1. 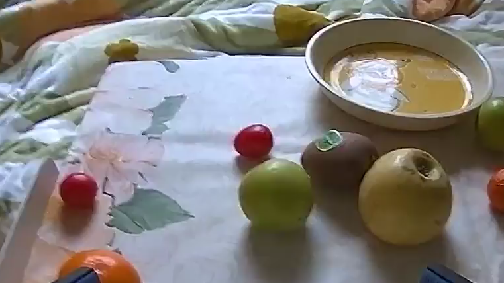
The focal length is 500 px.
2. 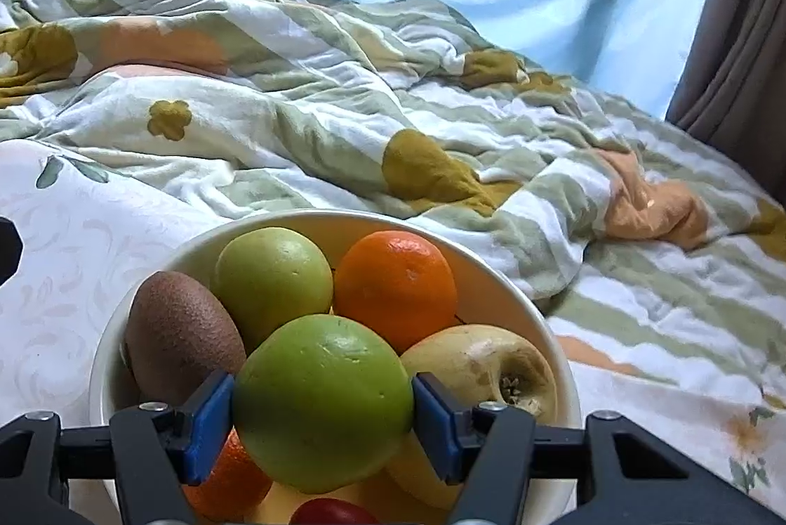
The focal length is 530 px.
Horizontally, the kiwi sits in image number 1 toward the right.
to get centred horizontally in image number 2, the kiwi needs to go right.
